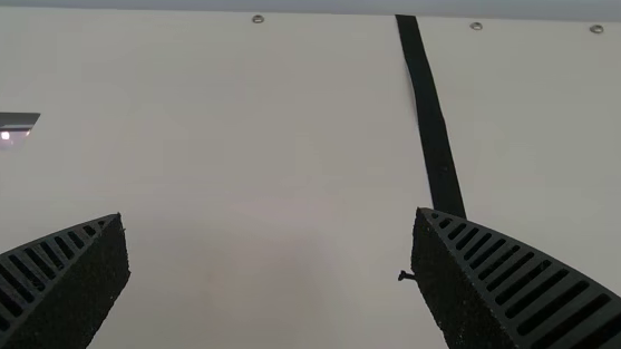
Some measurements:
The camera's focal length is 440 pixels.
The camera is twenty-seven centimetres above the table.
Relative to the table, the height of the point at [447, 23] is zero centimetres.
